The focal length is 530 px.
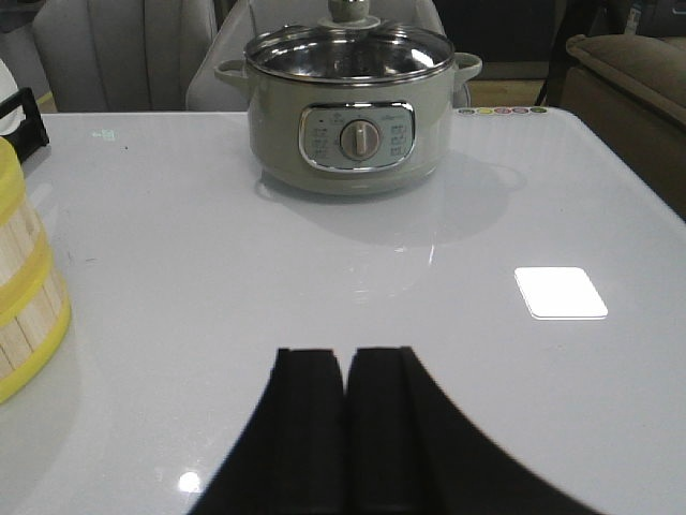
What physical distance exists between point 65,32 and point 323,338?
1327 mm

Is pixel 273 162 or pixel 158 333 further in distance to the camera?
pixel 273 162

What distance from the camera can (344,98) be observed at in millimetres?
519

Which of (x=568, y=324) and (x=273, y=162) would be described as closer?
(x=568, y=324)

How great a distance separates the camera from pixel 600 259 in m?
0.509

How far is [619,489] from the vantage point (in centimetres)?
31.8

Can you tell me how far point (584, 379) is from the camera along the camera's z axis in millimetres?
384

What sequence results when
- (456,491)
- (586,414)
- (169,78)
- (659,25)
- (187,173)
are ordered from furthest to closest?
(659,25), (169,78), (187,173), (586,414), (456,491)

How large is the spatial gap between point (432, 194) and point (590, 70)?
112.4cm

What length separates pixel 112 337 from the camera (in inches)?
16.85

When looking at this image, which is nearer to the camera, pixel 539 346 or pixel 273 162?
pixel 539 346

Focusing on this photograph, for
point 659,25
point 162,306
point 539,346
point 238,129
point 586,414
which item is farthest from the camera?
point 659,25

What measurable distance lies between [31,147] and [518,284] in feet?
2.086

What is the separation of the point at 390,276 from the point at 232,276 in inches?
5.78

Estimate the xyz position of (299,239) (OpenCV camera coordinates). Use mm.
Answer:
(-41, -5, 540)

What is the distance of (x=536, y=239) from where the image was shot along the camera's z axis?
1.763 feet

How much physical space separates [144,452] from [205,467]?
0.043m

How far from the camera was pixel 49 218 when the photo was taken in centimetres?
58.0

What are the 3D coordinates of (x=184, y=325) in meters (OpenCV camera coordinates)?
(-0.128, 0.066, 0.437)

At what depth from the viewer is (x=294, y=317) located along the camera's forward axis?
440 millimetres

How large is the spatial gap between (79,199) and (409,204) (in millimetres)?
381

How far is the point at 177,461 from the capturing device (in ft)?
1.102

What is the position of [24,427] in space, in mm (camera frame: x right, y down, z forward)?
(-212, 123, 358)
